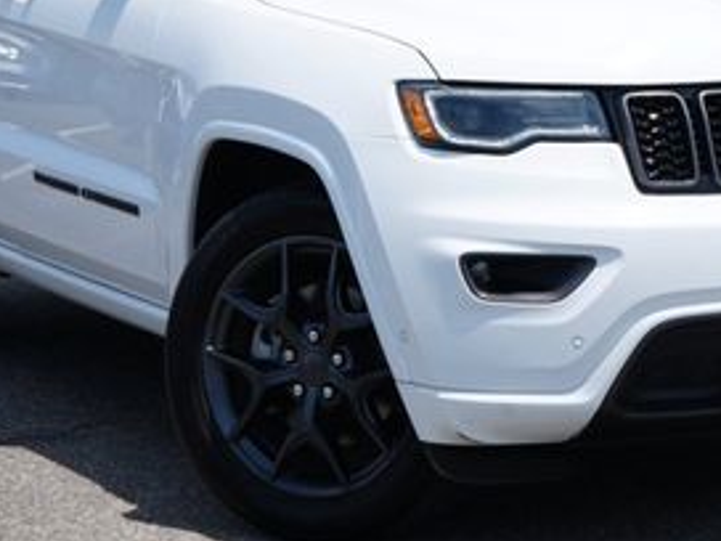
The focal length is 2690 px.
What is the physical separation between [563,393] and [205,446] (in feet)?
3.16

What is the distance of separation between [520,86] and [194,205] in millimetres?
1140

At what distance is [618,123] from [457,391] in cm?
64

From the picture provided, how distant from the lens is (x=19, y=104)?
7.30 meters

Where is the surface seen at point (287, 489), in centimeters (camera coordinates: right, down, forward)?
(-16, 48, 591)

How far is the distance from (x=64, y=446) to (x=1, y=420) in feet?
1.42

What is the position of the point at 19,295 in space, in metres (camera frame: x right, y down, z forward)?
(-1.21, 0.09, 9.62)

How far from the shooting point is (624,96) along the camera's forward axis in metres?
5.45

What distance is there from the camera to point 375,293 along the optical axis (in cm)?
559

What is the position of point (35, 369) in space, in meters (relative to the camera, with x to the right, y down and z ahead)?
(-0.98, 0.30, 8.21)

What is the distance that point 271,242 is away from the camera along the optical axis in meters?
5.92

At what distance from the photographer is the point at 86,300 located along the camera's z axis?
23.3ft

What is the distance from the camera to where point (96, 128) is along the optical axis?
680 centimetres

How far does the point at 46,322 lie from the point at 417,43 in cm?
374

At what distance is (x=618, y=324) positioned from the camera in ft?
17.7

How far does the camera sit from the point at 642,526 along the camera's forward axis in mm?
6005

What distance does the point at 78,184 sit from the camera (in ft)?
22.7

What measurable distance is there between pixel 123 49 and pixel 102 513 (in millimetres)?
1155
